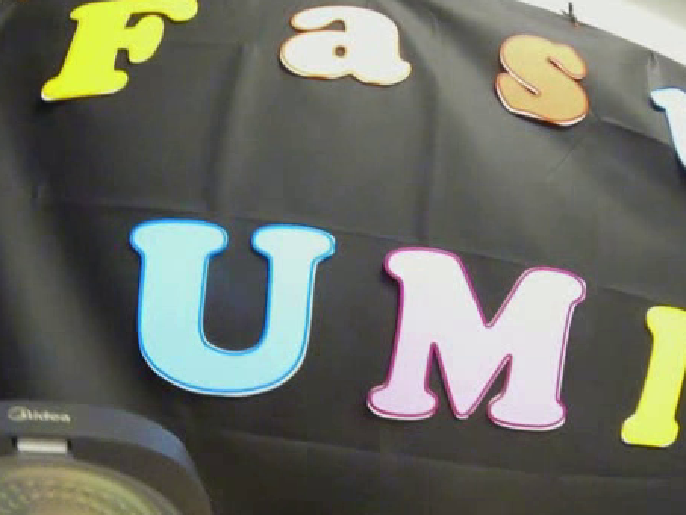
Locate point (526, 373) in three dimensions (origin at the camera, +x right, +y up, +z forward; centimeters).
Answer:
(29.9, -19.1, 72.0)

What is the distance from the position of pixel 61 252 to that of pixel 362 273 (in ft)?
1.714

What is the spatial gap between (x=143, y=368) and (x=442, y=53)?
2.739 feet

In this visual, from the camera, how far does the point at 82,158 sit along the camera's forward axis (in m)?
0.785

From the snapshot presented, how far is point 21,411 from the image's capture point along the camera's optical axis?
22.1cm

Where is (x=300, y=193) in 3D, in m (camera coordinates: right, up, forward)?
(-0.065, 0.120, 0.784)

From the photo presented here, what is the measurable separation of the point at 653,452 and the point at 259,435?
2.354 feet

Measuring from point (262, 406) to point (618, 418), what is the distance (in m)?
0.610

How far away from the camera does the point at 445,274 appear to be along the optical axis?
752 millimetres

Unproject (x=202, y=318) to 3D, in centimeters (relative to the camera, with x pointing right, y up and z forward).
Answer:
(-22.1, -10.6, 73.5)

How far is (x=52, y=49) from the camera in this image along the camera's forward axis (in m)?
0.835

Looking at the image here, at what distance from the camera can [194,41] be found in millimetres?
837

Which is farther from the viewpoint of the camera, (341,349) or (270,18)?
(270,18)

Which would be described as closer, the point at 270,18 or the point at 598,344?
the point at 598,344

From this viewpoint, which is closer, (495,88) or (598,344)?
(598,344)

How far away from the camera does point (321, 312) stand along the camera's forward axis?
742mm

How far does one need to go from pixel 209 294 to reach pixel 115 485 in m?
0.507

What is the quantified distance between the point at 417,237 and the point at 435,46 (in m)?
0.438

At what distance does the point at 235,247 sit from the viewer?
763mm

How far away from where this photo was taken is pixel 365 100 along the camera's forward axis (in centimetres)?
81.4

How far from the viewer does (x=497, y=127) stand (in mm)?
784
